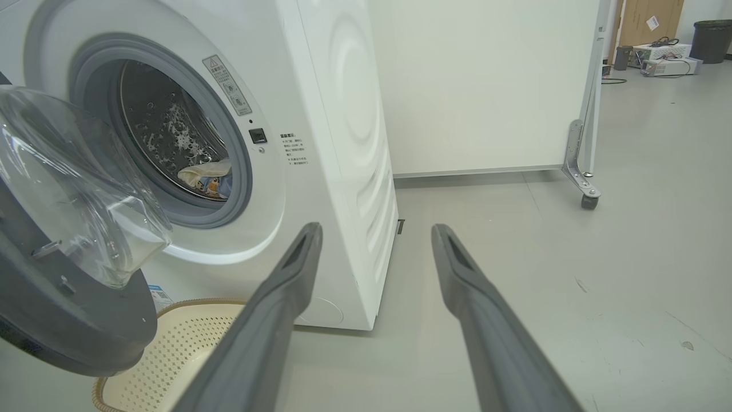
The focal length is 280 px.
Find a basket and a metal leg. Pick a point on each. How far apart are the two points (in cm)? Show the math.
Basket: pixel (146, 389), depth ≈ 50.3 cm
Metal leg: pixel (591, 193), depth ≈ 78.6 cm
Gap across the image ≈ 111.7 cm
Depth gap = 78.6 - 50.3 = 28.3 cm
Straight-line distance = √(gap across the image² + depth gap²) = √(111.7² + 28.3²) = 115.2 cm
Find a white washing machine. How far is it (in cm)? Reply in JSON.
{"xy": [219, 80], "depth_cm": 35.1}
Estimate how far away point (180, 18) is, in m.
0.31
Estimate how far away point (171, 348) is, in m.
0.57
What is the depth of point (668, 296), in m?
0.53
